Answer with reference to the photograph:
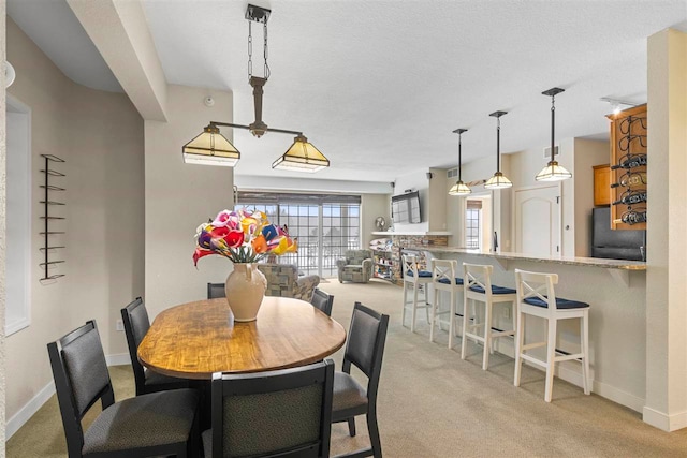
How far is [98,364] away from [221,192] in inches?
78.5

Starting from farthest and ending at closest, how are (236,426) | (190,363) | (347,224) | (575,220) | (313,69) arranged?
(347,224) → (575,220) → (313,69) → (190,363) → (236,426)

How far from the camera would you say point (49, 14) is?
2.22m

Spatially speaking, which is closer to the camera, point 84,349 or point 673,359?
point 84,349

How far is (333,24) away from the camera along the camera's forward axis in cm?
233

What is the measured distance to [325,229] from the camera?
9836 millimetres

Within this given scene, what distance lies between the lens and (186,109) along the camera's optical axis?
129 inches

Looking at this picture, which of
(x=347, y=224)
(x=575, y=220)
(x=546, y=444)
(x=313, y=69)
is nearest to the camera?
(x=546, y=444)

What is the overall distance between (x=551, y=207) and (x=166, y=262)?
5.33 meters

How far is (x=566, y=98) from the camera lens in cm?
368

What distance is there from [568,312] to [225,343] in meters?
2.46

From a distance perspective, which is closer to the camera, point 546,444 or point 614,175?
point 546,444

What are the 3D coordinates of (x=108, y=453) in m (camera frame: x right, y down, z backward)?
(-0.84, 0.80, -1.33)

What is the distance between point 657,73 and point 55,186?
443cm

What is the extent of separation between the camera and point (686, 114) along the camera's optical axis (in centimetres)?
241

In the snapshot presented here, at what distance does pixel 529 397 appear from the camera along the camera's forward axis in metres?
2.79

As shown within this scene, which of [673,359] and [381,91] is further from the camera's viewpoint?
[381,91]

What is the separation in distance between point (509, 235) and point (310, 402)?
6.00 meters

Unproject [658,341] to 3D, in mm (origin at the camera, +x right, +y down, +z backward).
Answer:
(2015, 721, -2375)

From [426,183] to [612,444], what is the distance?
5.97 metres

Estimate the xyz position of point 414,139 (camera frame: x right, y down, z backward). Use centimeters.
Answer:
(102, -127, -531)

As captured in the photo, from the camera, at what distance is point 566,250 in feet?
17.8

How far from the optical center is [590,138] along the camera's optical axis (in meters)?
5.26
